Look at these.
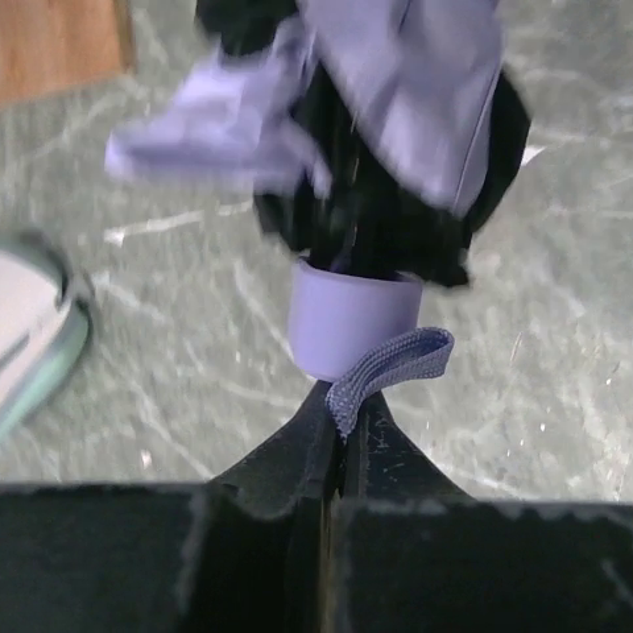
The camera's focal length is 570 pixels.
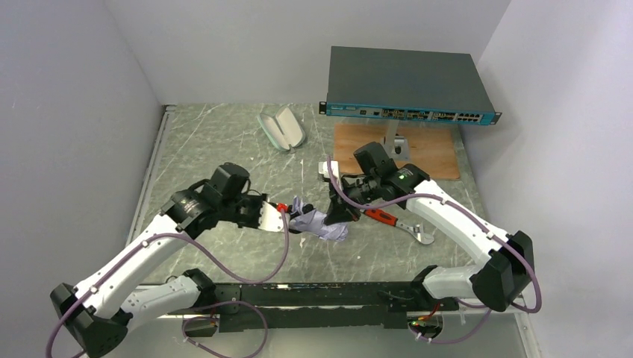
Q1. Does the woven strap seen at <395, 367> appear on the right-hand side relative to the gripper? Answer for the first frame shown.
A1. Yep.

